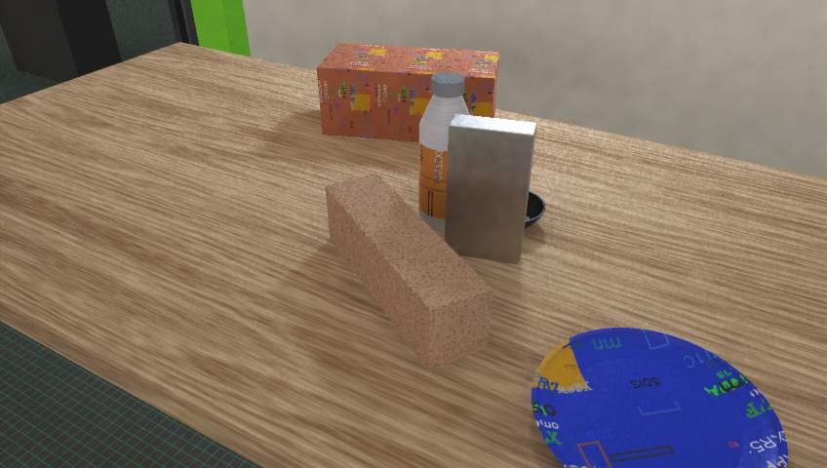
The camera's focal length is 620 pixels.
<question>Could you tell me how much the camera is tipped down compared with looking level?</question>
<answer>About 34°</answer>
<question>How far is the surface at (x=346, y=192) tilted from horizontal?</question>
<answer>About 0°</answer>
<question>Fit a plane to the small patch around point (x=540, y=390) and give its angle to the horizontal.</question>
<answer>About 29°</answer>
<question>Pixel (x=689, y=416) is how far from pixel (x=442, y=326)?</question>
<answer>About 17.9 cm</answer>
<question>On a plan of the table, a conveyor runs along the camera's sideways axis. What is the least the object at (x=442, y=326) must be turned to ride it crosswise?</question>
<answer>About 28°</answer>
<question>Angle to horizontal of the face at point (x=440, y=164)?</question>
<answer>About 90°</answer>
